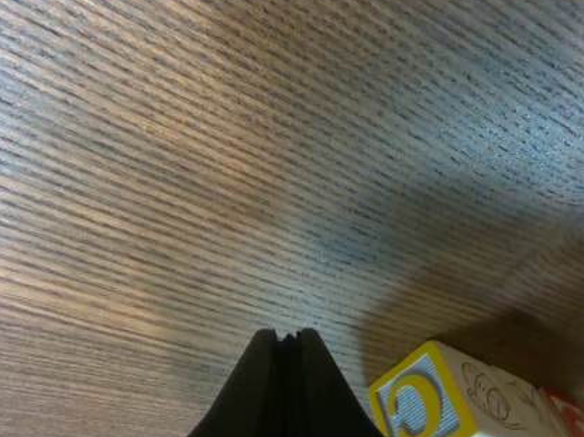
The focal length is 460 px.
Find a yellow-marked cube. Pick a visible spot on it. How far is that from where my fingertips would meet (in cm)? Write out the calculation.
Where the fingertips would meet: pixel (287, 352), depth: about 9.5 cm
Yellow-marked cube: pixel (439, 401), depth: about 12.1 cm
Forward = object depth - fingertip depth = 12.1 - 9.5 = 2.6 cm
Right of the fingertips: about 4.0 cm
Down from the fingertips: about 2.2 cm
Total distance = sqrt(forward^2 + right^2 + down^2) = sqrt(2.6^2 + 4.0^2 + 2.2^2) = 5.3 cm
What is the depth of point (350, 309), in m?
0.127
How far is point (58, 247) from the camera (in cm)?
10.2
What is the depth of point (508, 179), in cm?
11.0
